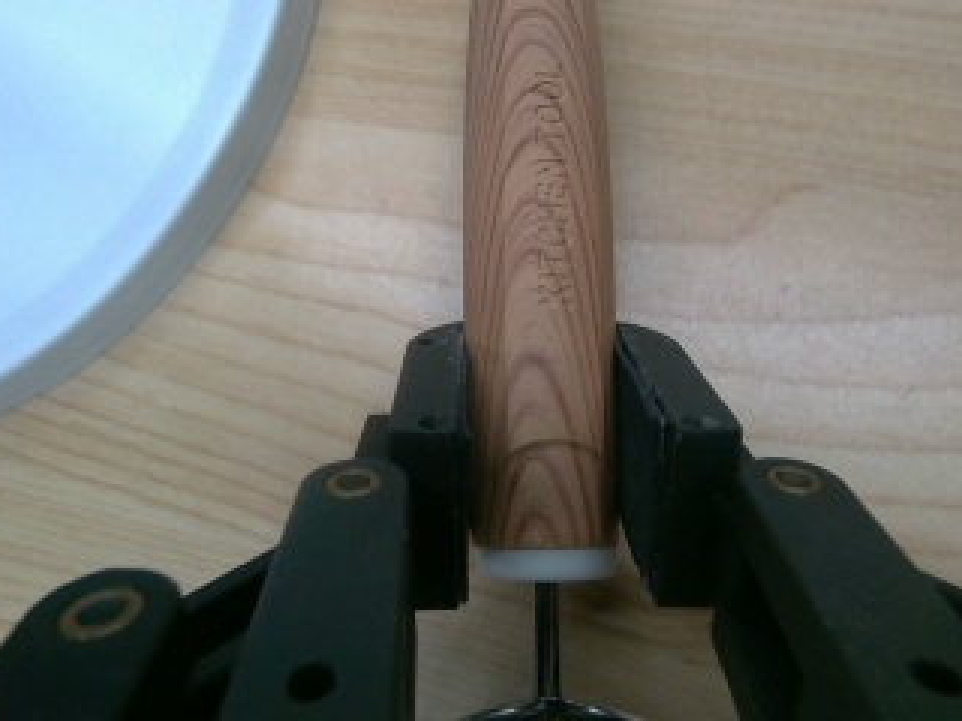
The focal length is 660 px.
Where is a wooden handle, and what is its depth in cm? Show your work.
Pixel: (539, 316)
Opposite edges: (467, 274), (611, 274)
Span in pixels = 611 - 467 = 144 px
Actual span ≈ 2.1 cm
Depth = focal length · actual span / span in pixels = 660 · 2.1 / 144 = 9.6 cm
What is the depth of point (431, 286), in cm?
12.7
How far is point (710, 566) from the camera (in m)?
0.08
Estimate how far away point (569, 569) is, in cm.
8.5
